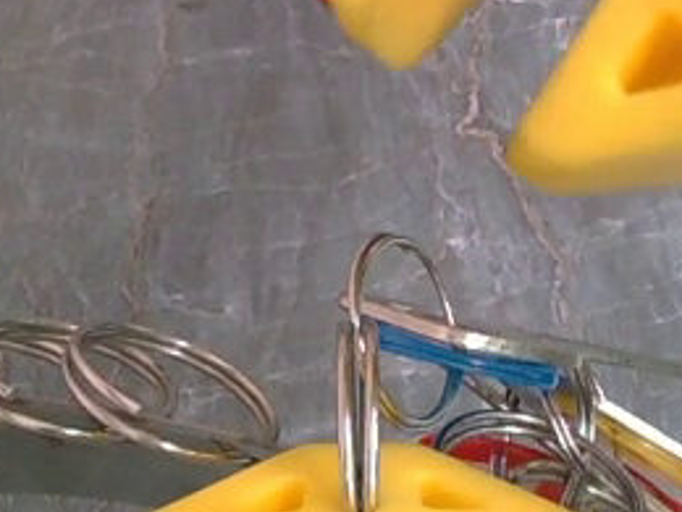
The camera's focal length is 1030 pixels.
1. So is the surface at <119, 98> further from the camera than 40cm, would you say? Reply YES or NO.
NO
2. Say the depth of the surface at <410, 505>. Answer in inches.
~3.2in
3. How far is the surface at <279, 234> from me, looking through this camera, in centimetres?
~26.9cm
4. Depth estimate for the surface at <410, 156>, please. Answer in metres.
~0.276m
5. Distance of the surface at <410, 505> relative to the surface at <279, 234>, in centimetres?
~19.0cm
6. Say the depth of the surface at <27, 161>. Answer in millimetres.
~283mm
